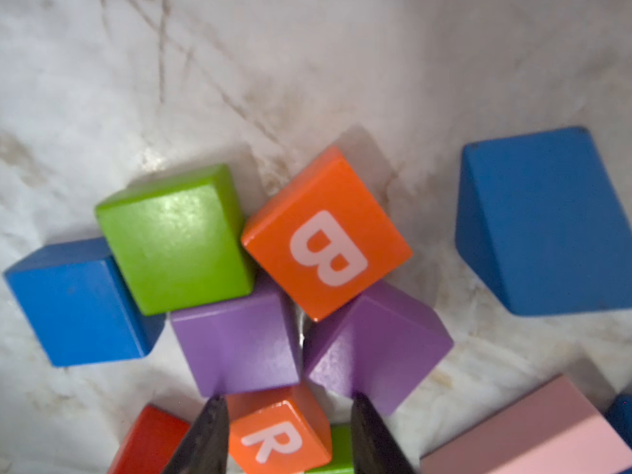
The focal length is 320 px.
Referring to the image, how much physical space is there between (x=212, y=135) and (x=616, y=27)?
3.64 inches

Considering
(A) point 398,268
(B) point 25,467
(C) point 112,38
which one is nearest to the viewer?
(C) point 112,38

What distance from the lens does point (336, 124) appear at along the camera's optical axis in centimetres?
7.9

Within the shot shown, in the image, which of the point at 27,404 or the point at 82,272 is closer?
the point at 82,272

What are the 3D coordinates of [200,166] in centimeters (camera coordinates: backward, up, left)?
(-8.0, 1.7, 3.0)

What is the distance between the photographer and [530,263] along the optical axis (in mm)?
72

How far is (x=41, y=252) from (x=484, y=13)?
0.120 m

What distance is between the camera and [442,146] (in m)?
0.082

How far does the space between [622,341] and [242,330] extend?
0.387ft

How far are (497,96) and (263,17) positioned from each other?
0.056 metres

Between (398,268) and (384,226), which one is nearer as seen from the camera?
(384,226)

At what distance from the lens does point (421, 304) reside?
0.098 metres

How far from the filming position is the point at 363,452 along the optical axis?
0.079 metres

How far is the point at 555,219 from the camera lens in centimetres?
7.5

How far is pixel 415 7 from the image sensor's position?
0.231 ft

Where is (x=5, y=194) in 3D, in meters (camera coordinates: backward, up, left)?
(-0.079, 0.011, 0.083)

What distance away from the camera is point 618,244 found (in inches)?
2.88

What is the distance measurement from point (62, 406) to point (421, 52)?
0.154 metres

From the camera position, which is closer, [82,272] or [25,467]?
[82,272]

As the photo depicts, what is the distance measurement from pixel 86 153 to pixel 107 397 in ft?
0.264

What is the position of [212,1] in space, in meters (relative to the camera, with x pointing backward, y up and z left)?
(-0.067, 0.048, 0.023)

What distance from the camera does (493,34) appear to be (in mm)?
74

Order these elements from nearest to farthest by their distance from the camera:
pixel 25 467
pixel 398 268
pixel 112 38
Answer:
pixel 112 38 → pixel 398 268 → pixel 25 467
